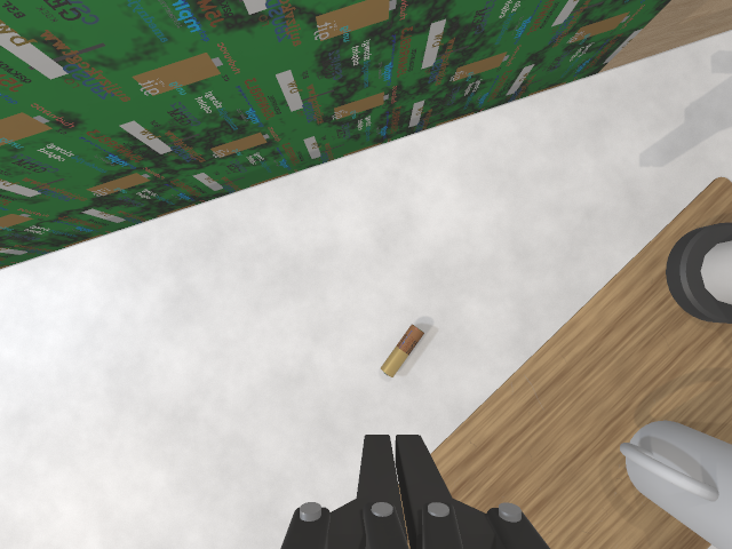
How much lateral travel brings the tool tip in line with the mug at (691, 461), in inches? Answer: right 9.3 in
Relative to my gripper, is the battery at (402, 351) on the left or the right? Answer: right
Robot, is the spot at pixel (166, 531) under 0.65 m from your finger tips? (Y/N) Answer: Y
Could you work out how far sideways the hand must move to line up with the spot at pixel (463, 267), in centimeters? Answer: right 8.4 cm
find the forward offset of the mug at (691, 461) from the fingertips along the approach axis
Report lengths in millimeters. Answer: 167 mm
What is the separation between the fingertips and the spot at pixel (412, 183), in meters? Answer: 0.290 m
